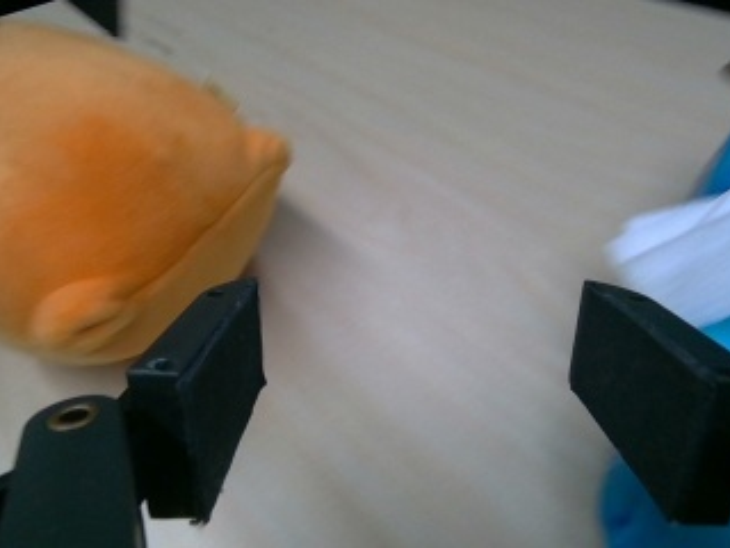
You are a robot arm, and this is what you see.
Operator: Estimate the real-world distance between the surface at (710, 492) and the surface at (564, 464).
A. 6.8 cm B. 16.3 cm C. 10.5 cm D. 4.4 cm
Robot: C
Operator: Identify whichever of the surface at (459, 129) and the surface at (471, 512) lies farther from the camera.
A. the surface at (459, 129) B. the surface at (471, 512)
Robot: A
Operator: Depth estimate for the surface at (710, 492), please.
A. 3.6 cm B. 6.8 cm
Robot: B
Operator: I need the actual distance from the surface at (19, 393) to the surface at (726, 291), not the on-screen one.
A. 52.9 cm B. 25.0 cm C. 5.6 cm D. 11.8 cm
Robot: B
Operator: Checking: how far is the surface at (726, 291) from my camera right now?
A. 4.6 cm B. 13.9 cm C. 8.0 cm
Robot: B
Operator: Determine whether the surface at (19, 393) or the surface at (564, 464) is closer to the camera.
A. the surface at (564, 464) B. the surface at (19, 393)
Robot: A
